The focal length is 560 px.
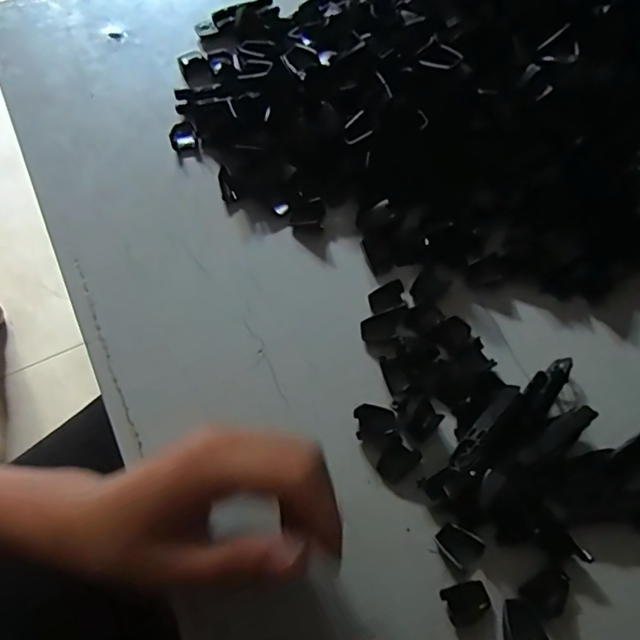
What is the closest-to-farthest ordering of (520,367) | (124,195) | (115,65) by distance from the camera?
(520,367) < (124,195) < (115,65)

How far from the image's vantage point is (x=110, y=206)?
14.54 inches

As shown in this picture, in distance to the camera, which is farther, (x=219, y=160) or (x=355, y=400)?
(x=219, y=160)

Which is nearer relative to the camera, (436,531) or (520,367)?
(436,531)

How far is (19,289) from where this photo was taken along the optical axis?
3.127 feet

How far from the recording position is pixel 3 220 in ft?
3.240

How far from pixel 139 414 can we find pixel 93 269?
0.336 ft

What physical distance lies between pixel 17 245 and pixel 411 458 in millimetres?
908

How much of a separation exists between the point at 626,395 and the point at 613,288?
2.67 inches

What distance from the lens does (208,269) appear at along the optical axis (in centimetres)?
35.7

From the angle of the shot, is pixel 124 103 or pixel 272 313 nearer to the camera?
pixel 272 313

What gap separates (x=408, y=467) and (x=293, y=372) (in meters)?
0.085

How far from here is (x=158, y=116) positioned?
40.0 centimetres

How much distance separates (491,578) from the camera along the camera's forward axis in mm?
285

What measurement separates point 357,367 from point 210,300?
3.97 inches

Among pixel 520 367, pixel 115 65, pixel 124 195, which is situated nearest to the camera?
pixel 520 367

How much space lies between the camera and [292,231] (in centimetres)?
37.0

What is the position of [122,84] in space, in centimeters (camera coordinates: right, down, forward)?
(-14.7, -17.3, 41.6)

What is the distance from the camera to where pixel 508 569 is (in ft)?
0.938

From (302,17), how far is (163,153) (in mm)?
157

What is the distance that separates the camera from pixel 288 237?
369 mm

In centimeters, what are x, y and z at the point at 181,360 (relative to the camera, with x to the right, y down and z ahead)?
(-8.3, 2.5, 32.8)

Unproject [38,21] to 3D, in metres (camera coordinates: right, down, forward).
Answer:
(-0.222, -0.234, 0.443)
